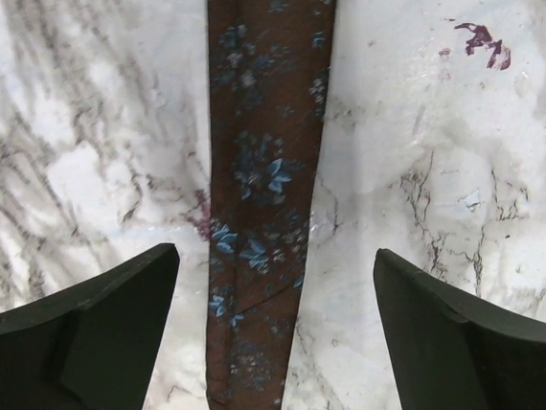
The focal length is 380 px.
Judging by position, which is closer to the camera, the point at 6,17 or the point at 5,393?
the point at 5,393

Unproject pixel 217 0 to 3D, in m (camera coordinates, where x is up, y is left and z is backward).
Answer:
(0.072, 0.019, -0.133)

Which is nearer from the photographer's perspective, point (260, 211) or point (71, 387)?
point (71, 387)

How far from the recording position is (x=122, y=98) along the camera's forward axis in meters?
0.15

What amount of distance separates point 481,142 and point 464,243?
0.163 ft

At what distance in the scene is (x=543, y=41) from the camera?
0.433ft

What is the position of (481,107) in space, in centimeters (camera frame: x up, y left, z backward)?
(3.8, -8.2, -14.4)

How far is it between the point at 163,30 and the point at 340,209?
101mm

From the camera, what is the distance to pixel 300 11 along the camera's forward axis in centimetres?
13.2

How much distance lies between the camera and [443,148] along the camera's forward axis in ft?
0.50

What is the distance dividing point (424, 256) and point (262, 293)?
81 mm

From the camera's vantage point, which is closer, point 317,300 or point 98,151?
point 98,151

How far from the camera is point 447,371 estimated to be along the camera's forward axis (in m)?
0.08

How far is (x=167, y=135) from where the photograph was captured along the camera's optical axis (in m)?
0.16

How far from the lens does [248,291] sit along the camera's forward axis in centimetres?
18.8

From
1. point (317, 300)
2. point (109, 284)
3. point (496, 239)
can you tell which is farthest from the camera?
point (317, 300)

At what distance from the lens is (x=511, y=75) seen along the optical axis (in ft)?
0.45

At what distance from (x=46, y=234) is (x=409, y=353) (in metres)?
0.17

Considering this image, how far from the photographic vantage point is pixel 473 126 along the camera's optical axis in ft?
0.48

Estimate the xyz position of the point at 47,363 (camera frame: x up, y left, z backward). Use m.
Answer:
(-0.031, 0.043, -0.073)

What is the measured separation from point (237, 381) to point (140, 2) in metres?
0.19

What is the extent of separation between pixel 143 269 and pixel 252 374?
127 mm

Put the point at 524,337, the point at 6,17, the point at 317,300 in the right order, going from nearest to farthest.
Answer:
the point at 524,337, the point at 6,17, the point at 317,300
